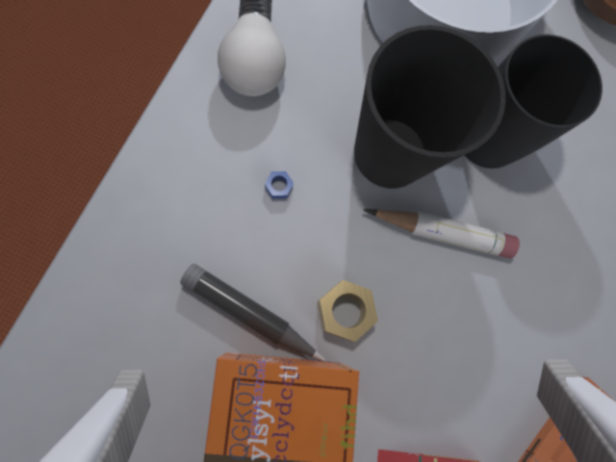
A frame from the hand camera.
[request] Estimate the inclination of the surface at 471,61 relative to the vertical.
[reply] Approx. 7 deg
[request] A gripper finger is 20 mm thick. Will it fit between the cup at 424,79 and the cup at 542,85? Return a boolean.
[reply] False
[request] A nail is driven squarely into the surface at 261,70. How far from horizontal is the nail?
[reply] Approx. 41 deg
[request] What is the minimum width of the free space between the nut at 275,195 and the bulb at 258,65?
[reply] Approx. 60 mm
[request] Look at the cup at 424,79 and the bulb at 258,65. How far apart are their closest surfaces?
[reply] Approx. 69 mm
